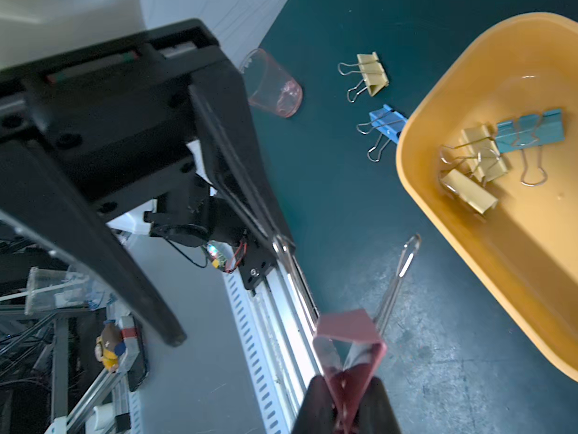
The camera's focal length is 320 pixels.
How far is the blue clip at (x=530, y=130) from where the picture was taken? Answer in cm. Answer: Roughly 25.3 centimetres.
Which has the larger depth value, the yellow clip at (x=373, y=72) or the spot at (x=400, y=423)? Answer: The yellow clip at (x=373, y=72).
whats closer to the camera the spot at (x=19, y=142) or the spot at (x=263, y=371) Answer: The spot at (x=19, y=142).
